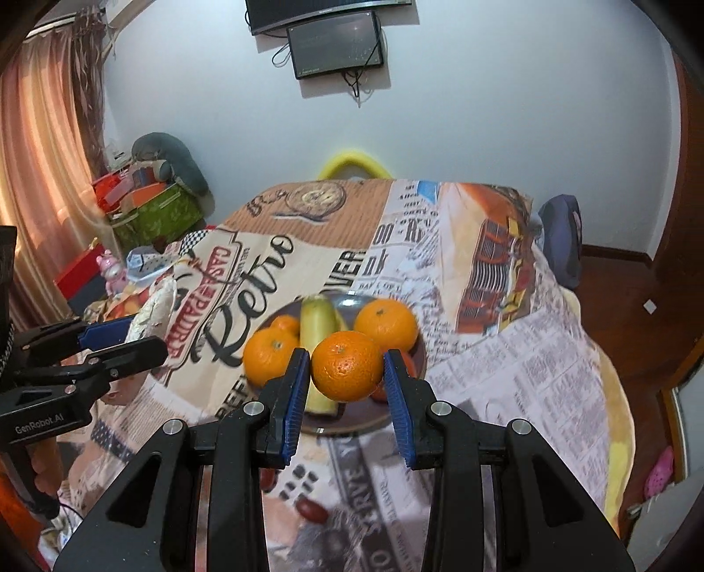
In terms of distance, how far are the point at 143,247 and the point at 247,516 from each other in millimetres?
853

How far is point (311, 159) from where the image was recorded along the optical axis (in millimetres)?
1246

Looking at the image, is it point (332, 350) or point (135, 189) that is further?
point (135, 189)

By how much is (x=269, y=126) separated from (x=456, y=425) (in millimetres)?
1453

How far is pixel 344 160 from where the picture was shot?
46.67 inches

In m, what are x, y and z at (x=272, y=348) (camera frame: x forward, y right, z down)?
(0.246, -0.067, 0.054)

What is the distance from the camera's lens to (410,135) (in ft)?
3.515

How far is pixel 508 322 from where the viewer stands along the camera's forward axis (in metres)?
0.285

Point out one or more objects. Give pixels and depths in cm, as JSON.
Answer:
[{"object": "dark plate", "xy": [365, 425], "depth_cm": 21.1}, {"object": "pale green-yellow fruit", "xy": [318, 324], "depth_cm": 25.4}, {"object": "retro newspaper-print cloth", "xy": [506, 343], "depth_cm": 26.2}, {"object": "orange mandarin", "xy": [348, 365], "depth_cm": 11.1}]

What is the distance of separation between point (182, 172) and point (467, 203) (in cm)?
150.1

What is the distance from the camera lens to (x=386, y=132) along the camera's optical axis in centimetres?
108.8

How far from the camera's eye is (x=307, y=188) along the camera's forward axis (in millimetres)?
592

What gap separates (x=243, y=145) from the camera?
123.8 cm

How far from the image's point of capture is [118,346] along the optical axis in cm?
11.0

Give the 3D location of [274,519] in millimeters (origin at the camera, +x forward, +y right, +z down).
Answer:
(161, -58, 189)

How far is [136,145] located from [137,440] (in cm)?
177.8

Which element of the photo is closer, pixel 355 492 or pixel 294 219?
pixel 355 492

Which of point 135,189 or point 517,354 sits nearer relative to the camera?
point 517,354
